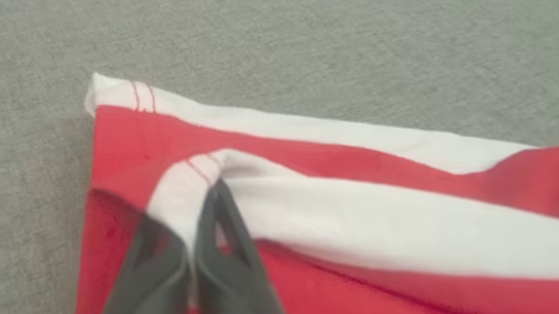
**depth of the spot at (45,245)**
13.0 centimeters, roughly.

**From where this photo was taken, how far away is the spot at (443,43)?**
Its depth is about 24.7 centimeters.

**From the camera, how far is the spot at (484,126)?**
Roughly 21.4 centimeters from the viewpoint.

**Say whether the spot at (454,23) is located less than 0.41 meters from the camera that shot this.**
Yes.

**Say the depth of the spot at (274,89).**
It's 19.4 centimeters away.

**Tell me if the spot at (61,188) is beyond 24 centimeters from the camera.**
No.

